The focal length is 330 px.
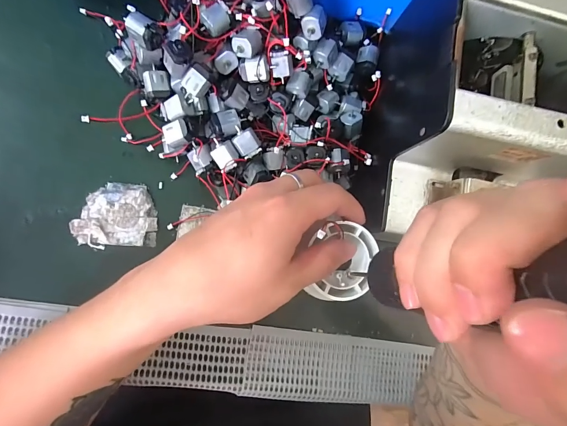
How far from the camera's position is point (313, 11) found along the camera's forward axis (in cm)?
25.0

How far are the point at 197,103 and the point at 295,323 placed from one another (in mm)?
209

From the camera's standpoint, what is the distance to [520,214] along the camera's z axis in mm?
99

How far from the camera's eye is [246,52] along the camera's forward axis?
0.251 meters

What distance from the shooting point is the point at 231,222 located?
0.593 feet

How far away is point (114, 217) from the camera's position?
0.275 m

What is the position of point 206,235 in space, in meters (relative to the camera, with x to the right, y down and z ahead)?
(-0.042, 0.012, 0.179)

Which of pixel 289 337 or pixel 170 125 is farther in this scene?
pixel 289 337

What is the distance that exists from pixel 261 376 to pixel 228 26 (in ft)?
0.952

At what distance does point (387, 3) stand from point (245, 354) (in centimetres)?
33.1

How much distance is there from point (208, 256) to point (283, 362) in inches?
6.69

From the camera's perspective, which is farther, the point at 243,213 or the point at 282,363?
the point at 282,363

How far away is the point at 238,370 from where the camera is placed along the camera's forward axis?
11.06 inches

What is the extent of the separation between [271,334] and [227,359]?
0.139 feet

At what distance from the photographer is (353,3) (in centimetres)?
29.0

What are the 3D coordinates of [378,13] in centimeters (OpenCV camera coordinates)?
(8.6, -18.0, 29.5)

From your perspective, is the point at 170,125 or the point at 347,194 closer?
the point at 347,194

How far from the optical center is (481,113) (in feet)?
0.599

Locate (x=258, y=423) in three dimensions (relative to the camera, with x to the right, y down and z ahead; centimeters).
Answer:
(-3.2, 26.6, 41.4)

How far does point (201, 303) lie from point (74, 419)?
0.120m

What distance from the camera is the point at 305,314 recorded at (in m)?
0.301

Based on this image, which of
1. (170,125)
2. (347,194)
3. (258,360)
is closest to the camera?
(347,194)

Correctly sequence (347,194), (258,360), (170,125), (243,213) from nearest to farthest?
1. (243,213)
2. (347,194)
3. (170,125)
4. (258,360)
